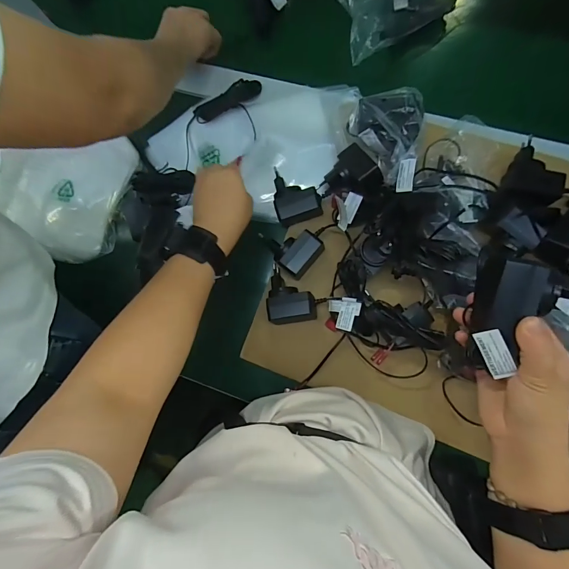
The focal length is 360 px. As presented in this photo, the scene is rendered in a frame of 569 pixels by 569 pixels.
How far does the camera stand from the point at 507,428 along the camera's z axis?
0.918 feet

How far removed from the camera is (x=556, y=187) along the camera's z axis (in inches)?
16.94

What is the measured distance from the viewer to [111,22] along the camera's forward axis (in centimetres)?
62.0

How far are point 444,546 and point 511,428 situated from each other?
0.389ft

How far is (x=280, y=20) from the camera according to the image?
0.56 meters

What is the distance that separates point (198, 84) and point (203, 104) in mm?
32

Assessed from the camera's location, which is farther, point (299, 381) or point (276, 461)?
point (299, 381)

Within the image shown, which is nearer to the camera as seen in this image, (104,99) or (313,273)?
(104,99)

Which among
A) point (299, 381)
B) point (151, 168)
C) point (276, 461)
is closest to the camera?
point (276, 461)

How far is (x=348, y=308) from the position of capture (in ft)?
1.44

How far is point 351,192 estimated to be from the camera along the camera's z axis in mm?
478

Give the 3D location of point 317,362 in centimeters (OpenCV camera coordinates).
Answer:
(4.3, 10.2, 47.0)

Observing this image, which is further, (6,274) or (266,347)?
(266,347)

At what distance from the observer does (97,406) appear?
26.7 centimetres

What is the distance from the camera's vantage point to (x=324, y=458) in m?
0.26

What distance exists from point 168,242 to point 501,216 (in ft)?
1.25

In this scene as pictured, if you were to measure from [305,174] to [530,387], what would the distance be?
36.2cm

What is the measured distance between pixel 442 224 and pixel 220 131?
334mm

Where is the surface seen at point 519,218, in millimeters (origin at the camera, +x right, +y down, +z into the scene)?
(273, -76, 417)

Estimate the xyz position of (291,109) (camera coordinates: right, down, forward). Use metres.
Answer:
(0.009, -0.253, 0.514)

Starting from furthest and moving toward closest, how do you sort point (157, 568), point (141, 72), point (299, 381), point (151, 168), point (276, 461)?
point (151, 168)
point (299, 381)
point (141, 72)
point (276, 461)
point (157, 568)

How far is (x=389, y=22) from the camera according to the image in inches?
20.06

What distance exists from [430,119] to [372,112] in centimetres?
9.1
